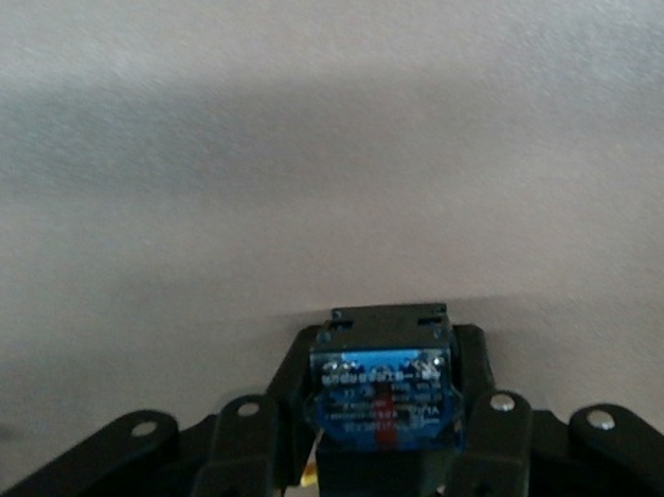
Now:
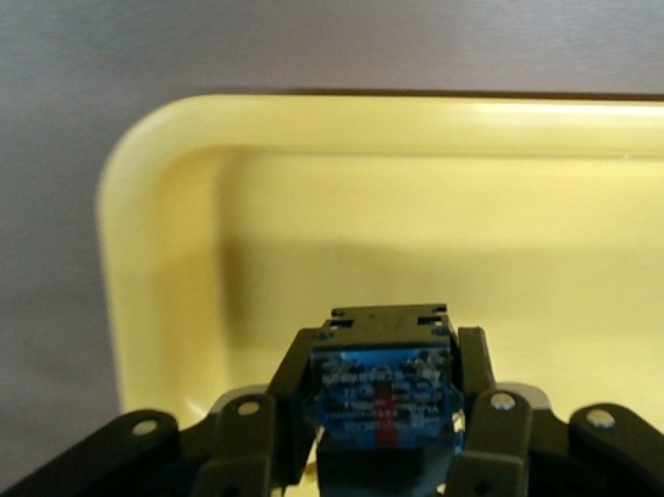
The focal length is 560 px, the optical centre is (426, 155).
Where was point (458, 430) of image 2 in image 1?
moved
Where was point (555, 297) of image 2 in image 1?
out of view
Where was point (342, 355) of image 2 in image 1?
moved
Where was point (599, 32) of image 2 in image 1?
out of view
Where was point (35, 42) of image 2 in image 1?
out of view
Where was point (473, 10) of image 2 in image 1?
out of view
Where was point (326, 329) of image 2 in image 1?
on the gripper
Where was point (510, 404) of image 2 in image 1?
on the gripper
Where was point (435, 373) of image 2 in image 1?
moved
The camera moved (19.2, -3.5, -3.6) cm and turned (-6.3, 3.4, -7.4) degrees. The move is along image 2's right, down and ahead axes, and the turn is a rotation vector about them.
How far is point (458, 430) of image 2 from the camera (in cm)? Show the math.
Match in image 1: it moved, so can't triangulate
Depth by eye ~ 13.1 cm
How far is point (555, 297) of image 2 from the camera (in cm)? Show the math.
Match in image 1: out of view, so can't triangulate
Depth by eye ~ 20.5 cm
